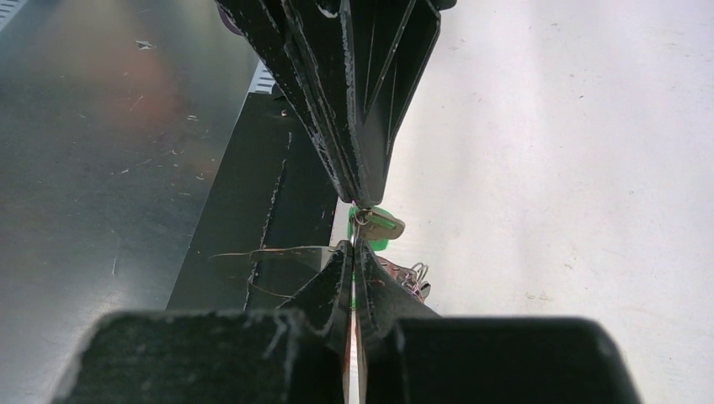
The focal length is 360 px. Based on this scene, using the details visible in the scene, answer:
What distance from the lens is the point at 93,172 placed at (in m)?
0.368

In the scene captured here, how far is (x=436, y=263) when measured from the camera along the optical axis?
1.108 feet

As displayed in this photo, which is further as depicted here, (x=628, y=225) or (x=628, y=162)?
(x=628, y=162)

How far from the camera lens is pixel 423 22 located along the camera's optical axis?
0.453 ft

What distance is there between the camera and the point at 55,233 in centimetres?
33.7

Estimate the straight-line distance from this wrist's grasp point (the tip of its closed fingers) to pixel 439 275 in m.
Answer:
0.204

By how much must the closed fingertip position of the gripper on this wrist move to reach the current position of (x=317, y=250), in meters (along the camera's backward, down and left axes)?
(-0.189, 0.024, 0.036)

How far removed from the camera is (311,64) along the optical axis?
0.366 ft

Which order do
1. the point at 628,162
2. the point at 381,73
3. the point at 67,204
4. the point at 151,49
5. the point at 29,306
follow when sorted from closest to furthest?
the point at 381,73 < the point at 29,306 < the point at 67,204 < the point at 628,162 < the point at 151,49

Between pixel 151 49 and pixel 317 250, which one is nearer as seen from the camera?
pixel 317 250

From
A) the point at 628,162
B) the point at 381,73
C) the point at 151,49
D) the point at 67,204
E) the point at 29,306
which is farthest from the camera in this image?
the point at 151,49

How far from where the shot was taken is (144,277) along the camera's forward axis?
12.64 inches

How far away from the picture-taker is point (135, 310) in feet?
1.010

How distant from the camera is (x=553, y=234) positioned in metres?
0.357

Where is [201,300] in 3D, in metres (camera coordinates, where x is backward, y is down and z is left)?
(-0.312, 0.083, 0.135)

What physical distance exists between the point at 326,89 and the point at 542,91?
16.54 inches

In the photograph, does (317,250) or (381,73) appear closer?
(381,73)

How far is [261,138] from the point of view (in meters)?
0.393

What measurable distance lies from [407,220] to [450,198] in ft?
0.172

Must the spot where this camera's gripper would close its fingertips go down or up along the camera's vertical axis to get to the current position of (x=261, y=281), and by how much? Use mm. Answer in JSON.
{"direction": "down", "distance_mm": 50}

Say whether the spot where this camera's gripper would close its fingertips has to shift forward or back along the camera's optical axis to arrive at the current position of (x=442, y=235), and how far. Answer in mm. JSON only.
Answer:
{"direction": "forward", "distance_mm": 202}

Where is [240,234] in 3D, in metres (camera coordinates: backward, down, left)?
(-0.342, 0.028, 0.110)

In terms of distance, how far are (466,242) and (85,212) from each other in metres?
0.368

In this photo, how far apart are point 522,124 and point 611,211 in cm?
13.2

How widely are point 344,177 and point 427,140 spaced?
0.922 feet

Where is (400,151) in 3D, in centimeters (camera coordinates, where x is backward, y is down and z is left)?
(-39.4, -5.8, -4.6)

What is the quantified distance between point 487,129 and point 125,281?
39.7cm
